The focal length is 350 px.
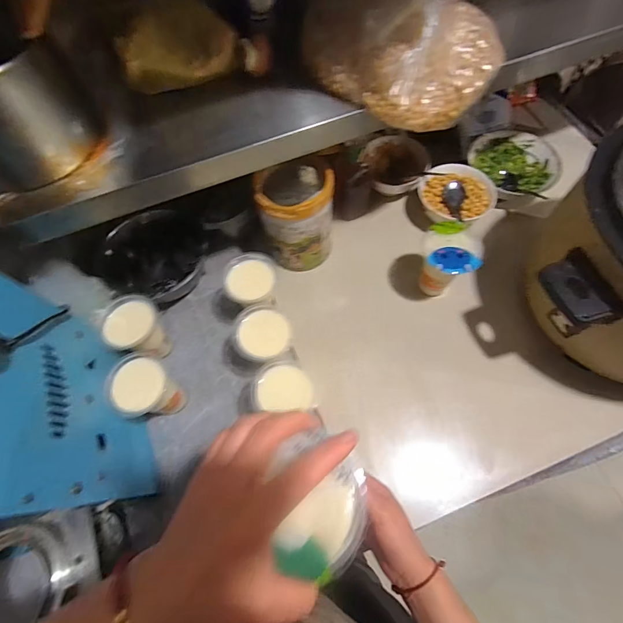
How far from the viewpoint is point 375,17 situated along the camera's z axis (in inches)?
16.42

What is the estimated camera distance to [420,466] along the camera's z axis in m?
0.539

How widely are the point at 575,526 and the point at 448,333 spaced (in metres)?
1.022

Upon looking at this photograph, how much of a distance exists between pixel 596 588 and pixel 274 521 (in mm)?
1437

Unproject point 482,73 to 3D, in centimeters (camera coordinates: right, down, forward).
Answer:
(22.4, -31.0, 45.3)

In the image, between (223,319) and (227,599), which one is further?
(223,319)

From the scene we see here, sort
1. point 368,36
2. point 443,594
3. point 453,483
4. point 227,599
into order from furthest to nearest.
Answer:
1. point 453,483
2. point 368,36
3. point 443,594
4. point 227,599

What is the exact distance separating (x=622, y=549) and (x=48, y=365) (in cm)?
159.4

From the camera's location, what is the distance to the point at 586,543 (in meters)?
1.098

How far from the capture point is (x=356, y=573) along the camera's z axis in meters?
0.536

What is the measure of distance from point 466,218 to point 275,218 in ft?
1.190

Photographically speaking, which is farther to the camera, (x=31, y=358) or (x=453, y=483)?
(x=453, y=483)

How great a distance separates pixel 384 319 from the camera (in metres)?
0.640

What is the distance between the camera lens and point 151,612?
0.655ft

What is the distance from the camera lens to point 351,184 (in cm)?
64.8

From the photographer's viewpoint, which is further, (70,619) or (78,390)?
(78,390)

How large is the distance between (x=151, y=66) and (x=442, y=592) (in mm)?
679

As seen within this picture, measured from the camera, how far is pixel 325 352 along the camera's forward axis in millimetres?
618

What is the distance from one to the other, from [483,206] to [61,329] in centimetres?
73.1

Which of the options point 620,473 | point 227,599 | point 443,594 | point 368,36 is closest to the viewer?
point 227,599

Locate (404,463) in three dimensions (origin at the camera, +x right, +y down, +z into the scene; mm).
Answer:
(146, 237, 541)

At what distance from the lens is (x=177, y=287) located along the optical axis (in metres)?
0.607

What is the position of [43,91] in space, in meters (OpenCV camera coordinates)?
(-0.304, -0.250, 0.394)
